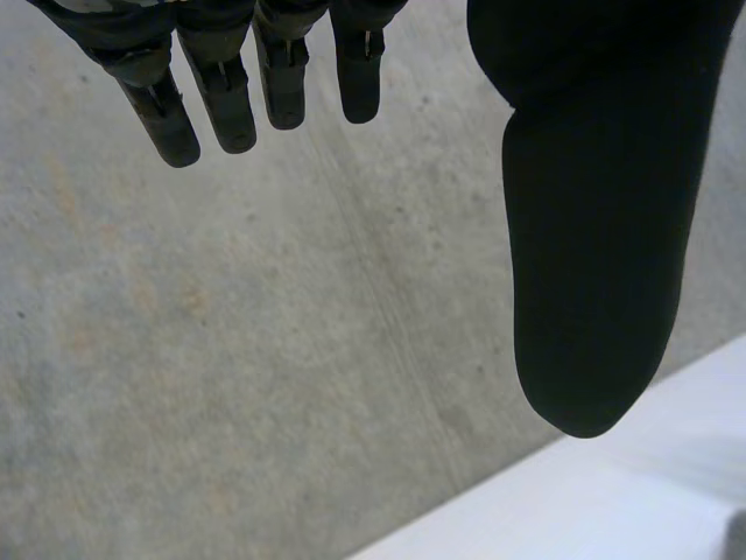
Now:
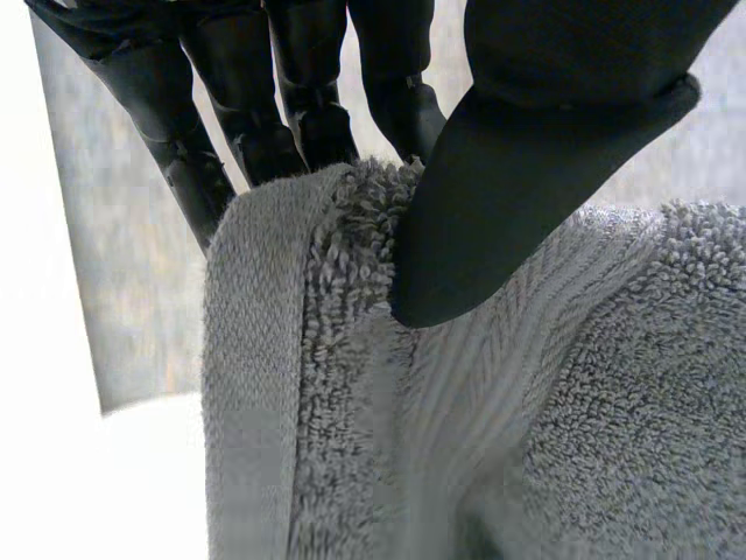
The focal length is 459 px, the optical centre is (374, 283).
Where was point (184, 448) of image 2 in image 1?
out of view
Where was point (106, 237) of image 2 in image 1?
[22, 526]
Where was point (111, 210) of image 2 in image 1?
[22, 495]
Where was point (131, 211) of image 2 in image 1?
[45, 489]
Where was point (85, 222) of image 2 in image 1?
out of view
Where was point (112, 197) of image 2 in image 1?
[21, 481]
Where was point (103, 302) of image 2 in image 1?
out of view
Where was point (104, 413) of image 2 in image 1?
out of view
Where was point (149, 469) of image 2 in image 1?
out of view
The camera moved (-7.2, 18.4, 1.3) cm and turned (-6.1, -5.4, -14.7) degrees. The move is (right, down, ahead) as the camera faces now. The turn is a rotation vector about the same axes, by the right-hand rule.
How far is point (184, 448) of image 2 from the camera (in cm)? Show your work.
Same point in image 1: out of view, so can't triangulate
Estimated depth ~ 47.1 cm
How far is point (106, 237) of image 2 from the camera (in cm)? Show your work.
Same point in image 1: (22, 526)
Lens distortion: small
Corrected for the turn = (22, 526) rotated by (6.1, 5.4, 14.7) degrees = (59, 373)
Parallax in y = 373 - 237 = 136 px
Pixels from centre = 373 - 283 = 90 px
Depth = (focal length * move down - pixels from centre * move ahead) / parallax = (459 * 18.4 - 90 * 1.3) / 136 = (8445.6 - 117) / 136 = 8328.6 / 136 = 61.2 cm
